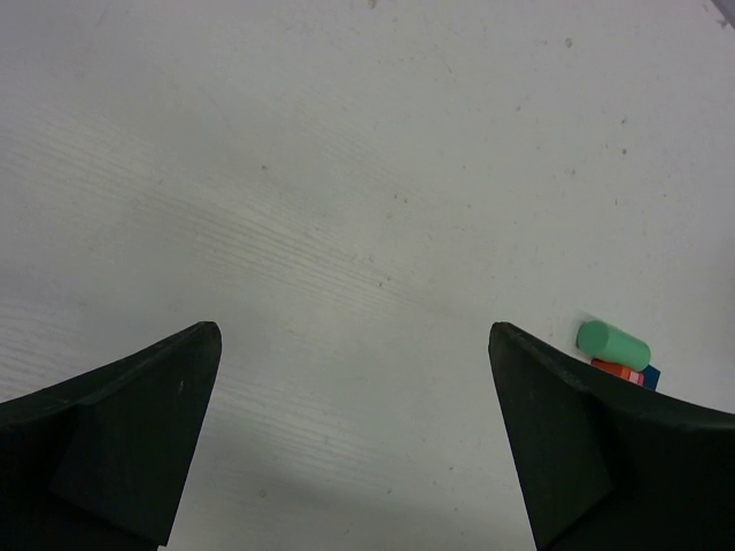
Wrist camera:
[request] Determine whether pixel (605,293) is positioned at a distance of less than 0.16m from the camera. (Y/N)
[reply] N.
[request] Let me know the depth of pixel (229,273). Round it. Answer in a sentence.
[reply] Measured from the camera, pixel (229,273) is 0.25m away.
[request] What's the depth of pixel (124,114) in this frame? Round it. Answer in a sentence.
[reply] Pixel (124,114) is at a depth of 0.23m.
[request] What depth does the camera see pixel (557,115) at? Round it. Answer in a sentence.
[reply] By my estimate, pixel (557,115) is 0.36m from the camera.
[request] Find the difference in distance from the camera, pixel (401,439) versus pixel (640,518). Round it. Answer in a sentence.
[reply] Pixel (401,439) is more remote from the camera than pixel (640,518) by 0.23m.
